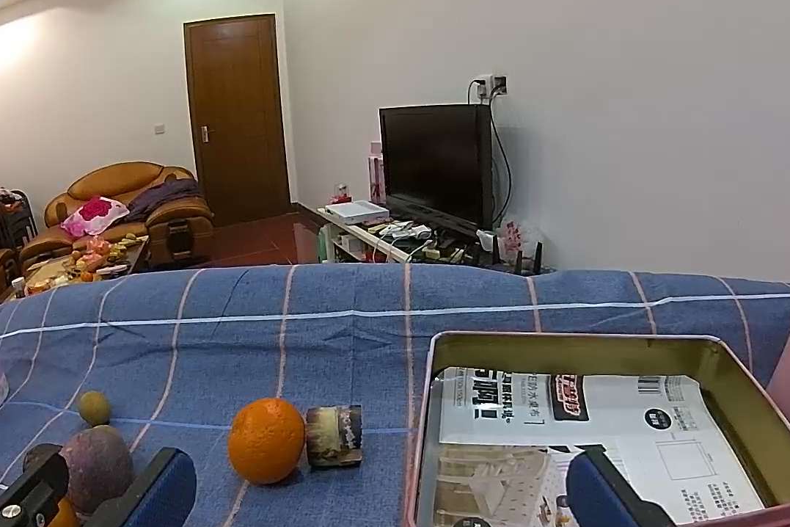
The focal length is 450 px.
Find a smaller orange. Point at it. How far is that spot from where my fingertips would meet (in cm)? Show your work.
Where the fingertips would meet: at (382, 447), depth ≈ 12.9 cm
Smaller orange: at (265, 438), depth ≈ 21.8 cm
Ahead = object depth - fingertip depth = 21.8 - 12.9 = 8.9 cm
Right of the fingertips ≈ -5.8 cm
Down from the fingertips ≈ 2.2 cm
Straight-line distance = sqrt(ahead^2 + right^2 + down^2) = sqrt(8.9^2 + (-5.8)^2 + 2.2^2) = 10.8 cm
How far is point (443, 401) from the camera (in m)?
0.274
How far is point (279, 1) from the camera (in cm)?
355.2
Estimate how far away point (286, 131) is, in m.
4.119
